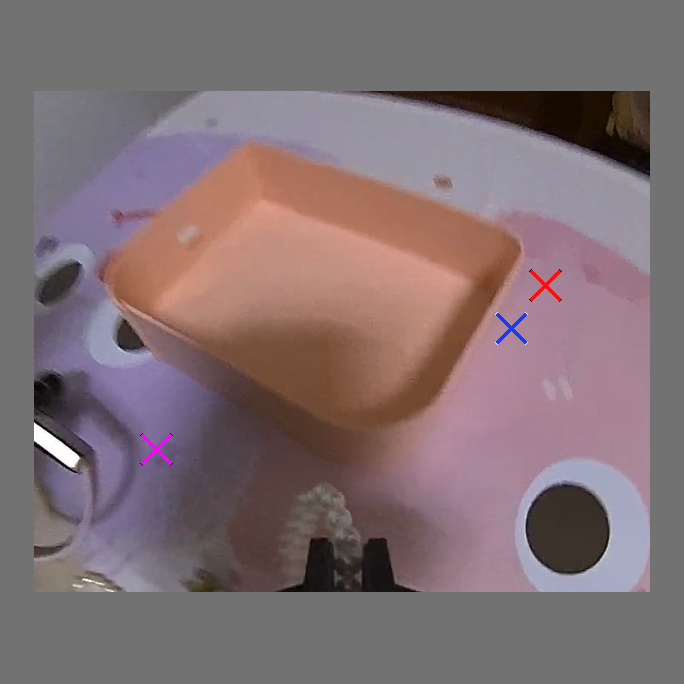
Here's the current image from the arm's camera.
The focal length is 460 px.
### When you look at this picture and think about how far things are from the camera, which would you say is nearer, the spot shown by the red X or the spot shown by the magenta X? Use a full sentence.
Between the spot shown by the red X and the spot shown by the magenta X, the one closer to the camera is the spot shown by the magenta X.

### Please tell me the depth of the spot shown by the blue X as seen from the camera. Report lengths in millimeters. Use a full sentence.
The camera sees the spot shown by the blue X at a depth of 230 mm.

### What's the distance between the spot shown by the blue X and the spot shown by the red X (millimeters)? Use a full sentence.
Taking depth into account, the spot shown by the blue X and the spot shown by the red X are 41 mm apart.

